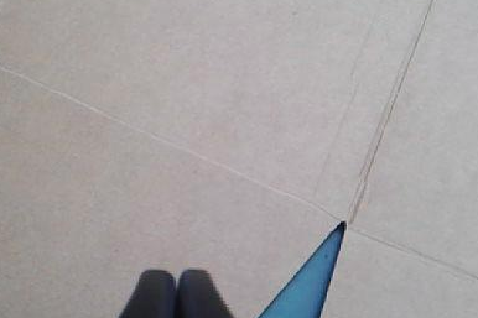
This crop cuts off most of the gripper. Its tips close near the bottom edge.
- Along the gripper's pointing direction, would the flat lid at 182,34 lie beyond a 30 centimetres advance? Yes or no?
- No.
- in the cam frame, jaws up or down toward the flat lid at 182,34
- Up.
